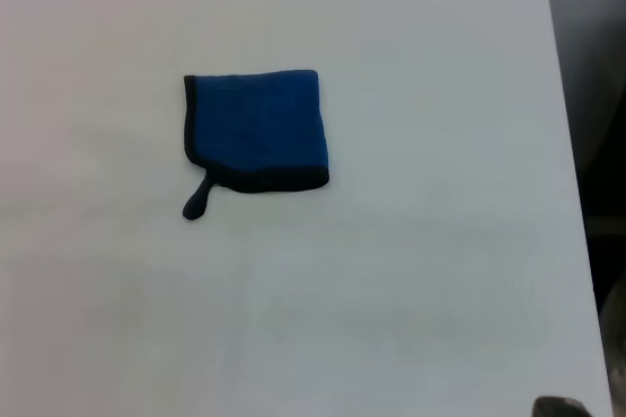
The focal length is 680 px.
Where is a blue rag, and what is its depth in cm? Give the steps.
Position in the image: (254, 127)
Opposite edges: (185, 147), (325, 140)
Size in the image = √((325 − 185)² + (147 − 140)²) = 140 px
Actual size ≈ 11.3 cm
Distance from the camera = focal length × actual size ÷ size in the image = 680 × 11.3 ÷ 140 = 54.9 cm
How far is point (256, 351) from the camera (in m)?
0.48
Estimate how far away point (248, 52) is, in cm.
61.6
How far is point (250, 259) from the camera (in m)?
0.52
